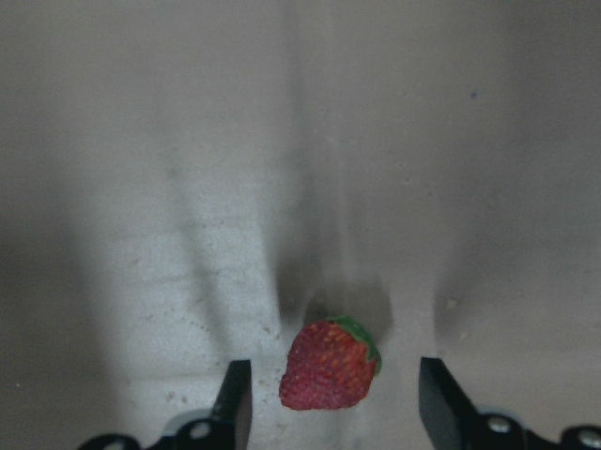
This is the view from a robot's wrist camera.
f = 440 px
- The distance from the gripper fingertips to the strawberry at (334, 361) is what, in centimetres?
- ~0.9 centimetres.
